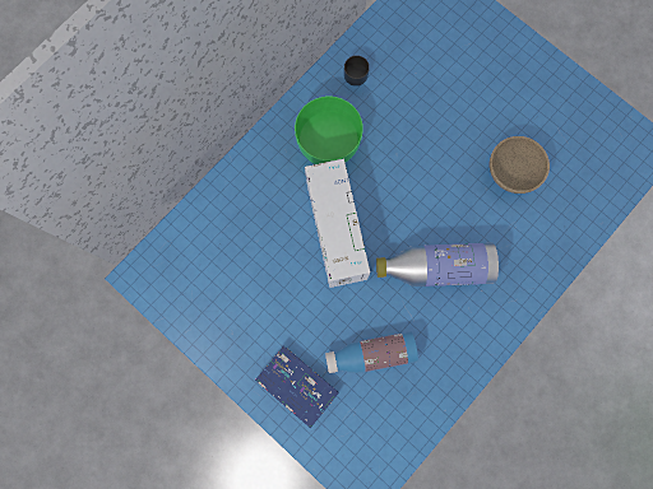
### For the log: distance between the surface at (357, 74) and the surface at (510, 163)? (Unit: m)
0.289 meters.

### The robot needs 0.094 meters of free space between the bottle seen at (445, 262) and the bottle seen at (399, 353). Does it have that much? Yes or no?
No.

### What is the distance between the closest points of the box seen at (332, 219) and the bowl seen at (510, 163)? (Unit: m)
0.224 meters.

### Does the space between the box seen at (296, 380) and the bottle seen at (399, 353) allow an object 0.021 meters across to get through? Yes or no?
No.

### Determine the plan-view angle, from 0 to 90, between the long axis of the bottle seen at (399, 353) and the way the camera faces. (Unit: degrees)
79 degrees.

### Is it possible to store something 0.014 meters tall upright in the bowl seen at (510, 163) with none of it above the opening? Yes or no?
Yes.

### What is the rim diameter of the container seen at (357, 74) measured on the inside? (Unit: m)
0.039 meters.

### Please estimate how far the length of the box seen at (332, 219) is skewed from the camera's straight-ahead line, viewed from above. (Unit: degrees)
12 degrees.

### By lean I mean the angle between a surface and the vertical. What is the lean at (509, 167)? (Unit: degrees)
90 degrees.

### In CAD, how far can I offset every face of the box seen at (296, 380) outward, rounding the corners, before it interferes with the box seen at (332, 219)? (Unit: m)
0.113 meters.

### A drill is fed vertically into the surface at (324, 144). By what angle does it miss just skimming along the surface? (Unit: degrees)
90 degrees.

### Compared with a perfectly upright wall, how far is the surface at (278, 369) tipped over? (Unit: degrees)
90 degrees.

